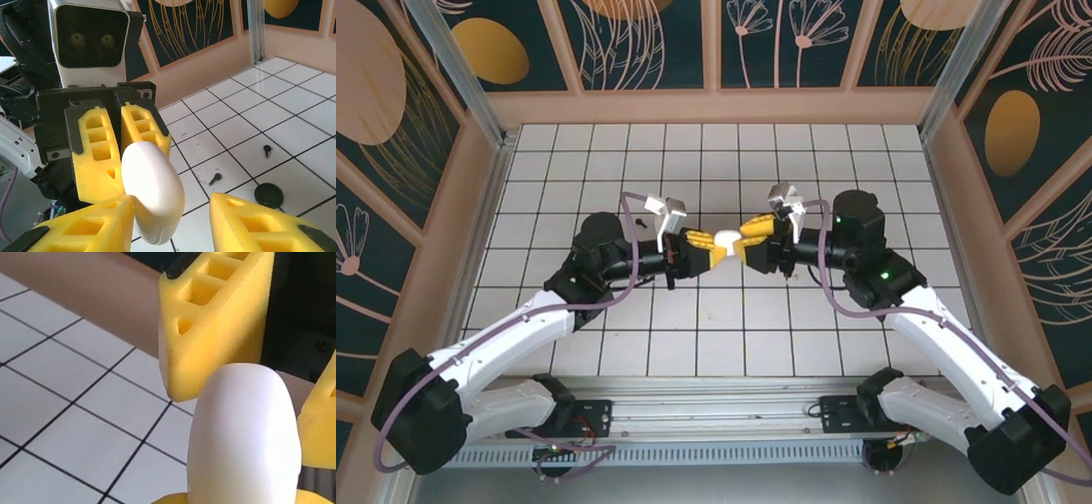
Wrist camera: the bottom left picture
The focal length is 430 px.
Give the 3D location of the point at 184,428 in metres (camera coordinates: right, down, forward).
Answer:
(0.023, 0.069, 0.593)

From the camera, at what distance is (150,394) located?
628 millimetres

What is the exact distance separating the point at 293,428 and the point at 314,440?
23 millimetres

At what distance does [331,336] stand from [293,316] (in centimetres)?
1.7

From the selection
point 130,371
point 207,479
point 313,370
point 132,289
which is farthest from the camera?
point 132,289

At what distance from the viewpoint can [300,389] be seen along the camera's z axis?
725mm

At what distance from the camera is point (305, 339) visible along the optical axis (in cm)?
16.9

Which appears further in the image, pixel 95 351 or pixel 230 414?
pixel 95 351

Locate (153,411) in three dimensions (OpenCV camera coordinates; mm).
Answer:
(-18, 45, 600)

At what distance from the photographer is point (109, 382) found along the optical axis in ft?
2.023

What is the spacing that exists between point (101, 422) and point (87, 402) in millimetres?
37

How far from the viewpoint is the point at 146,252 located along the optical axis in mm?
715

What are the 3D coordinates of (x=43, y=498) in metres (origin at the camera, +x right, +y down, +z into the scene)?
(-0.116, 0.114, 0.432)

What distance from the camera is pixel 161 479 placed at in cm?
50.4

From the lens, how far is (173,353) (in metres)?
0.115

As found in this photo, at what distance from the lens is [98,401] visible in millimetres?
576

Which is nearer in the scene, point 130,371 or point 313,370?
point 313,370

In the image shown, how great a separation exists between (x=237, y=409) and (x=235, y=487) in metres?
0.013

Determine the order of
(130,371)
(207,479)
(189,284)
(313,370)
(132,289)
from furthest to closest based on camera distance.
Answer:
(132,289), (130,371), (313,370), (189,284), (207,479)

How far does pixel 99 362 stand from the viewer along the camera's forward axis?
64.7cm

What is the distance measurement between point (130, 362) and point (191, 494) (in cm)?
60.4

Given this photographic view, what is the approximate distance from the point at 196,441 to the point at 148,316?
0.693 metres

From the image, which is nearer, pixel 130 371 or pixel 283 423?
pixel 283 423
